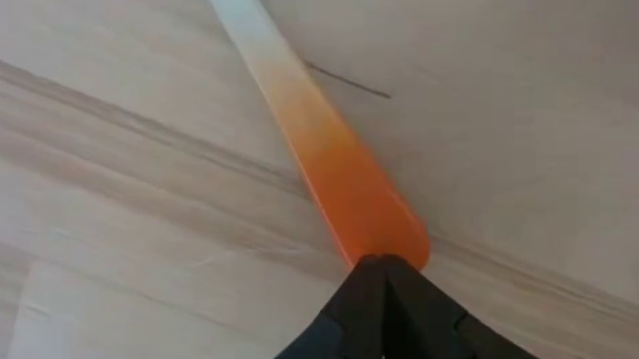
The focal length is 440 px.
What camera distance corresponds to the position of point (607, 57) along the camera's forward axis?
0.314ft

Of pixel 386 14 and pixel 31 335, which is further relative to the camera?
pixel 31 335

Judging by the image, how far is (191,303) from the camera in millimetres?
114

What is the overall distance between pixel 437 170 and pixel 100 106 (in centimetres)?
8.1

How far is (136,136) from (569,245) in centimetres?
11.0

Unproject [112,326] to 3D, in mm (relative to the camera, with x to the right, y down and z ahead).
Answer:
(-55, 39, 116)

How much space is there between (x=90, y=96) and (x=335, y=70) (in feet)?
0.188

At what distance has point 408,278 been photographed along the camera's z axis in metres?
0.082

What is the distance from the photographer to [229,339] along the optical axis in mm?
116

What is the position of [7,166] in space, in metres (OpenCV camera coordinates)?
(-0.076, -0.003, 0.109)

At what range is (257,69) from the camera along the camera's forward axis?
0.329ft

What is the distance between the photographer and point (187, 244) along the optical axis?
110 mm

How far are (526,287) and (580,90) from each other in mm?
50

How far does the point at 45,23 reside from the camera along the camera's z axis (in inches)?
3.99

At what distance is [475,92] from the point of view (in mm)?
99

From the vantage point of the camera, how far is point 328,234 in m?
0.108

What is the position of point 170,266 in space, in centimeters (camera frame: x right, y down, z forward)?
(-3.8, 2.2, 11.2)

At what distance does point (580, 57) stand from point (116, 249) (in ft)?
0.396

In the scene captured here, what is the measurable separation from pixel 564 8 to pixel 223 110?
3.15 inches
